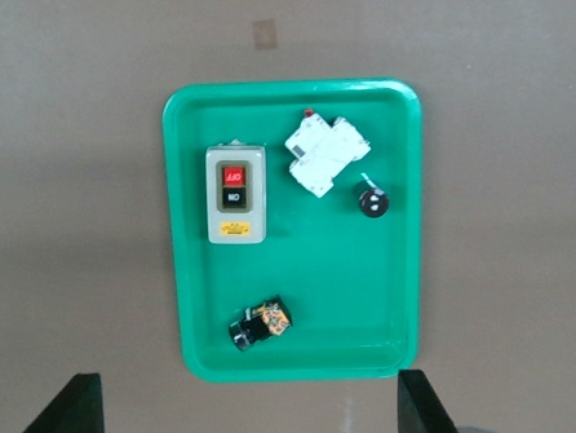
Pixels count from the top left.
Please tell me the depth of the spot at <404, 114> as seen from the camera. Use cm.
Roughly 50.9 cm
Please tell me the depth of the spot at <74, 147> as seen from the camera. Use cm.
Roughly 53.6 cm
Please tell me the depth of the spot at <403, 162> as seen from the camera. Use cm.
Roughly 52.6 cm
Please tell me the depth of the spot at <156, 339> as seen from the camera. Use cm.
Roughly 59.3 cm
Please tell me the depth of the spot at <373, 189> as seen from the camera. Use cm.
Roughly 50.1 cm
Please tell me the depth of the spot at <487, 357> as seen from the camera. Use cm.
Roughly 59.8 cm
